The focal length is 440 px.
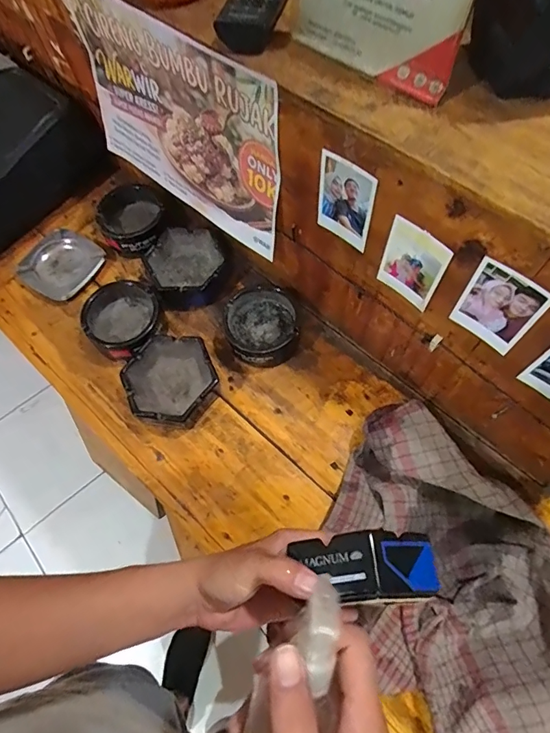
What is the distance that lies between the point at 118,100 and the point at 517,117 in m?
0.479

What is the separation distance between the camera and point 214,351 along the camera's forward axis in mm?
611

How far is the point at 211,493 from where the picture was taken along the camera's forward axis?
0.528 metres

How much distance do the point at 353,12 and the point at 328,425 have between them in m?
0.410

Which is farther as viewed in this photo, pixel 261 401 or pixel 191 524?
pixel 261 401

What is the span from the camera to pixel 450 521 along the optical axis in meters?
0.493

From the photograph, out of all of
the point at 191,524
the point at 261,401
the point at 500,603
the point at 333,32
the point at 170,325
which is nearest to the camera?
the point at 333,32

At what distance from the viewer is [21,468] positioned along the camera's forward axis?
150.0 cm

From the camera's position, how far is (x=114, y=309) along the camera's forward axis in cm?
62.3

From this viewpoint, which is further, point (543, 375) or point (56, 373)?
point (56, 373)

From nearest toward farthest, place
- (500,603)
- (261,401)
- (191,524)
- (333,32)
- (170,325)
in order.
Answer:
(333,32) < (500,603) < (191,524) < (261,401) < (170,325)

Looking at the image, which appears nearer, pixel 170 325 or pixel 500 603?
pixel 500 603

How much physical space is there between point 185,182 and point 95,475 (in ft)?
3.709

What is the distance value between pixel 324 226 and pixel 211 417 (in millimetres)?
271

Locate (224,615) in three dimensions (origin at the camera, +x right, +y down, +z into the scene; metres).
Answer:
(-0.042, 0.204, 0.360)

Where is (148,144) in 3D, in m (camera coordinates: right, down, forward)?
(-0.169, -0.296, 0.585)

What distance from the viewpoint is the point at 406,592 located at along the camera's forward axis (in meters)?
0.309

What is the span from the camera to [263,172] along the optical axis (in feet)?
1.542

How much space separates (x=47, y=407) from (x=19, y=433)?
0.421 feet

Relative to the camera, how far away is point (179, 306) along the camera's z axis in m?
0.620

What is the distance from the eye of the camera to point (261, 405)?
1.867ft

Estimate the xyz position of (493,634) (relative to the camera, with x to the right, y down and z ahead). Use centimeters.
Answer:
(21.9, 26.9, 44.0)

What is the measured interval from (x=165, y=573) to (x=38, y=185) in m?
0.645
